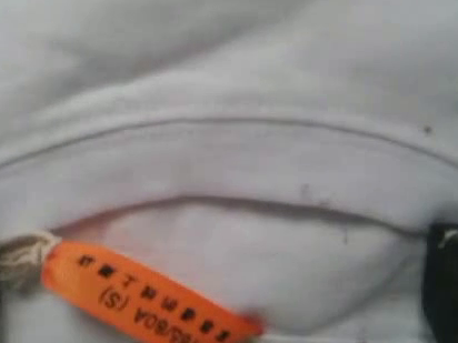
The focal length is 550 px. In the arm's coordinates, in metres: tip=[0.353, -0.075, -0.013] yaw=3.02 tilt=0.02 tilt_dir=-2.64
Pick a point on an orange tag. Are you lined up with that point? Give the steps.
Orange tag: pixel (143, 301)
Spot straight below the gripper: (209, 265)
Error right in the image ≈ -0.014 m
Error up in the image ≈ -0.002 m
Image right, in the arm's axes = (cos(yaw), sin(yaw)) = (cos(3.02), sin(3.02)) = (-0.993, 0.121)
Image up, in the arm's axes = (-sin(yaw), cos(yaw)) = (-0.121, -0.993)
Move = error right × image right + error up × image up = -0.014 × (-0.993, 0.121) + (-0.002) × (-0.121, -0.993) = (0.014, 0.000) m
Goal = tip + move = (0.353, -0.075) + (0.014, 0.000) = (0.367, -0.075) m
Length of the move = √(0.014² + 0.000²) = 0.014 m
Lined up (within 0.02 m)? 0.014 < 0.02, so yes
